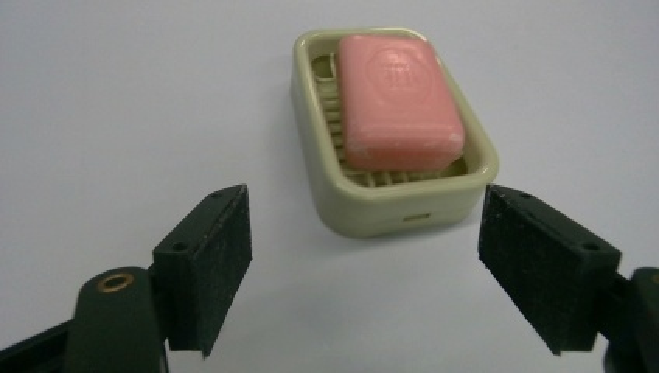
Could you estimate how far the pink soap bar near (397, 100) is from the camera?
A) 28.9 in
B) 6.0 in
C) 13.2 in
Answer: B
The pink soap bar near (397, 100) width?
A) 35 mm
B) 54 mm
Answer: B
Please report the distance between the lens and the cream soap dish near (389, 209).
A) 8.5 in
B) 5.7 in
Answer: B
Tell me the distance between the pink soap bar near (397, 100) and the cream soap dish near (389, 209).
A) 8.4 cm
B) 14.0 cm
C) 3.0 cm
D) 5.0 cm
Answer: D
